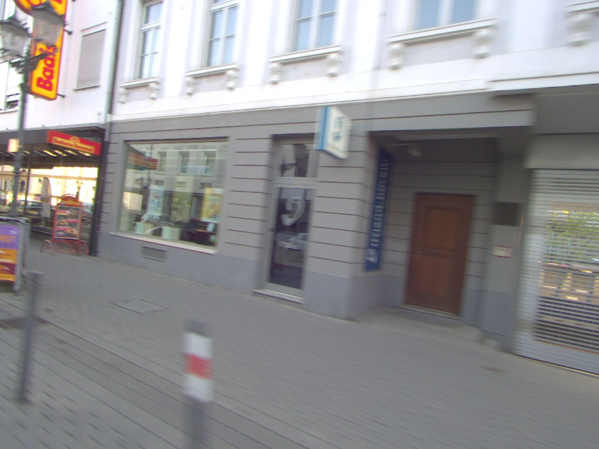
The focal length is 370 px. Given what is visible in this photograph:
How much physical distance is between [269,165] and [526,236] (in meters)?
5.11

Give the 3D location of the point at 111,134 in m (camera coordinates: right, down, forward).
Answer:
(-5.49, -2.53, 10.73)

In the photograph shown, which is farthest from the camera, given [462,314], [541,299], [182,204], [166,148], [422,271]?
[166,148]

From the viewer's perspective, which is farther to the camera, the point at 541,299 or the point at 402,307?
the point at 402,307

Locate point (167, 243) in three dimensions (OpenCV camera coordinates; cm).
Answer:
(-335, 48, 927)

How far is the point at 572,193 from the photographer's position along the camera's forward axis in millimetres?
6692

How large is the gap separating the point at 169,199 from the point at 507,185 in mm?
9664

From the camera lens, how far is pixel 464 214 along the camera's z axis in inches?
308

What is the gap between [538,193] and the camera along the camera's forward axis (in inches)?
274

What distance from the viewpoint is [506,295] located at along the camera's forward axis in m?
7.00

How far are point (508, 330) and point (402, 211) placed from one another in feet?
9.93

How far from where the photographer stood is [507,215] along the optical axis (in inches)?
279

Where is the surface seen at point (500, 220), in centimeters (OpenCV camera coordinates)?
(382, -8, 711)

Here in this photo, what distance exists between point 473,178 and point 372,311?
332 centimetres

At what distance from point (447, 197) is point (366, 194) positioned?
2166 millimetres

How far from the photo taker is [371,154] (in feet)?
22.8

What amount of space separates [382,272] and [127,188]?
7551 millimetres

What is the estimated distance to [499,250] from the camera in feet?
23.3

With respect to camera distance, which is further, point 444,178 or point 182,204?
point 182,204

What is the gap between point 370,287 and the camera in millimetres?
7525

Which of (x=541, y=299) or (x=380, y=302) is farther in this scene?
(x=380, y=302)

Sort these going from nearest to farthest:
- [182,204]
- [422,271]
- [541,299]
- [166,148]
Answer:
[541,299] → [422,271] → [182,204] → [166,148]

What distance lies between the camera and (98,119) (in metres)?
11.1
